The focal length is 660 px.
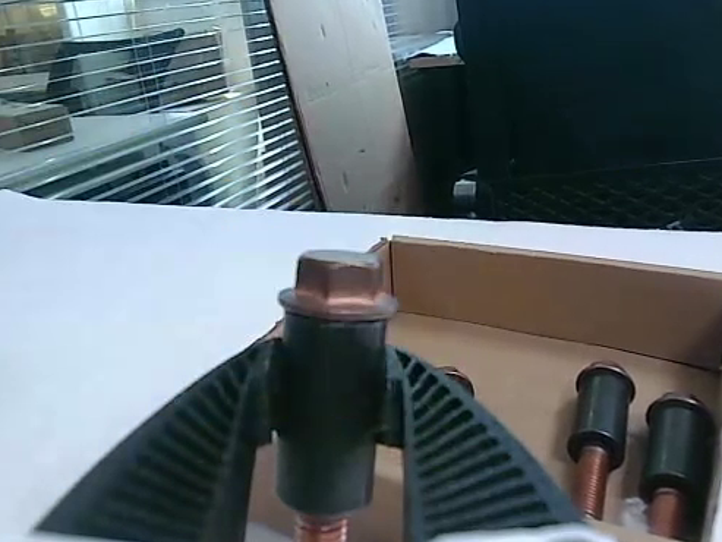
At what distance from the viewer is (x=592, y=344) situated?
29.2 cm

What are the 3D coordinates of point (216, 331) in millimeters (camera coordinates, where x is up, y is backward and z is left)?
(-34, -373, 82)

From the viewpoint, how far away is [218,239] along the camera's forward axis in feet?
1.686

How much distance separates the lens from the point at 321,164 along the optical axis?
3.404ft

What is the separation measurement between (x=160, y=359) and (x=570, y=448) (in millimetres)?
218

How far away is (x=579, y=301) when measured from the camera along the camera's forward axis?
0.934 feet

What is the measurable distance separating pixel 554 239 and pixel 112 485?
35.6 cm

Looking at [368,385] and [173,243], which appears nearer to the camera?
[368,385]

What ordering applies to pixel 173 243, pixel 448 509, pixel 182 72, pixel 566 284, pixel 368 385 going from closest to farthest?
pixel 448 509 < pixel 368 385 < pixel 566 284 < pixel 173 243 < pixel 182 72

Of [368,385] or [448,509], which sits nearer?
[448,509]

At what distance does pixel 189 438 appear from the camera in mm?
98

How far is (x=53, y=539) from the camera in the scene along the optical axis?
0.076 m

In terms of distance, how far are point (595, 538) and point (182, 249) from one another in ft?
1.486

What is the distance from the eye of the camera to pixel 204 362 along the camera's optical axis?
0.343 meters

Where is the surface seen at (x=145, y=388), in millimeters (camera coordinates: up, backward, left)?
(-58, -327, 106)

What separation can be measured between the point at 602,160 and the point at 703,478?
54.3 centimetres

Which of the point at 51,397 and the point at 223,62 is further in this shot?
the point at 223,62

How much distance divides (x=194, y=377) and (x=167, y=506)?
25.3cm

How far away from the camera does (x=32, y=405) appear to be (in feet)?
1.069

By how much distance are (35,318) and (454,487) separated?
0.392 metres

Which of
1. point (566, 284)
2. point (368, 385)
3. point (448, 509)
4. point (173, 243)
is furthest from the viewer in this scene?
point (173, 243)

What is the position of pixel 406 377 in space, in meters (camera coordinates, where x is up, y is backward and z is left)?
(-0.018, -0.115, -0.008)

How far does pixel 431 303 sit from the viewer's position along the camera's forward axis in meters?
0.324
